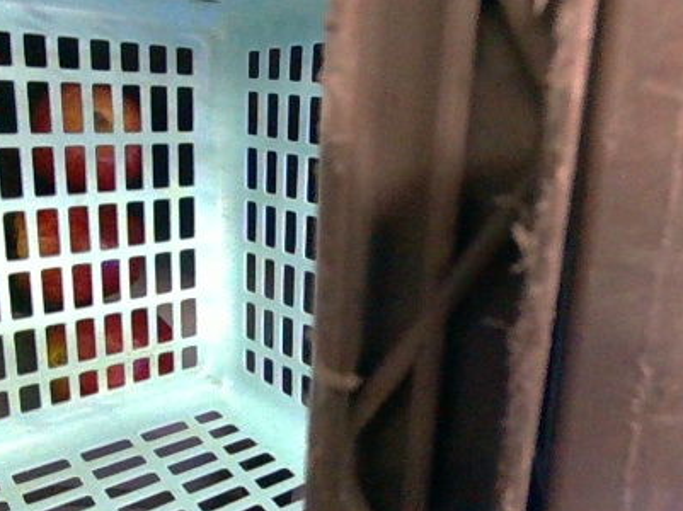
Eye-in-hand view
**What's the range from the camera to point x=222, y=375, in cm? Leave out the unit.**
37.0

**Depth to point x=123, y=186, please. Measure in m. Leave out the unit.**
0.322

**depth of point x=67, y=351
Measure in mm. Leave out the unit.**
327

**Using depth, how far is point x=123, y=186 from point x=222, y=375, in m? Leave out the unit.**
0.114

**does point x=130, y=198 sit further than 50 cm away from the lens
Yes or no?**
No

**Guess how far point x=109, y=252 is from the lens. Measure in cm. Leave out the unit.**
32.6

